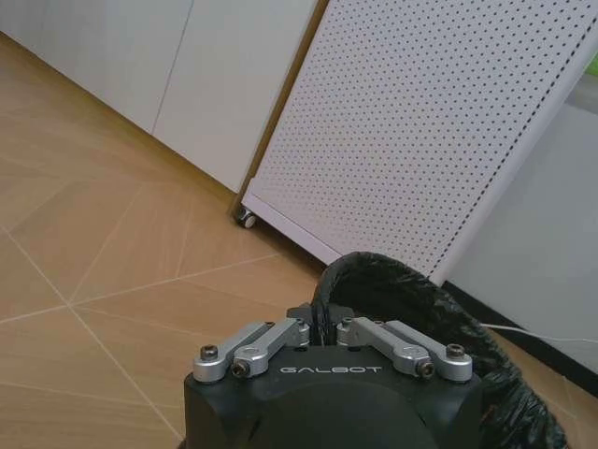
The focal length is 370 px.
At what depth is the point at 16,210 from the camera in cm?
67.5

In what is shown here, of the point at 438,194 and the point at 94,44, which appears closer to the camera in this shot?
the point at 438,194

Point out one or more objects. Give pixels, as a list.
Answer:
- trash bin (425,314)

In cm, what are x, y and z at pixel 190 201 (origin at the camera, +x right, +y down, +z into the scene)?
(-31.3, -7.9, 105.1)

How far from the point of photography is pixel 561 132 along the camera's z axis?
3.472 ft

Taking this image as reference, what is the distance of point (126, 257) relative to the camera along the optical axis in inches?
27.35

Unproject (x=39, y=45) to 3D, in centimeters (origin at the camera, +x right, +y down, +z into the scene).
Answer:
(-105.2, -74.4, 147.7)

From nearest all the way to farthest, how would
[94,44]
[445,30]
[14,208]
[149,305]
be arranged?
[149,305] → [14,208] → [445,30] → [94,44]

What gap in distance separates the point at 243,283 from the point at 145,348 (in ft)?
0.951

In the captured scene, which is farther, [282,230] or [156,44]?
[156,44]

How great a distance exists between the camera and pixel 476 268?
1202 millimetres

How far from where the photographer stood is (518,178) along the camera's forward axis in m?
1.119

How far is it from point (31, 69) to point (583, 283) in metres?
2.130

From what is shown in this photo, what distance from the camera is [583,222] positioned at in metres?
1.049

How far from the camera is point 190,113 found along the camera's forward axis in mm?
1107

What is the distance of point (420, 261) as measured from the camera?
2.656ft

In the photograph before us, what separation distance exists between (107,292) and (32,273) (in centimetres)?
10.9

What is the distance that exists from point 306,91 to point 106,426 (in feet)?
2.623
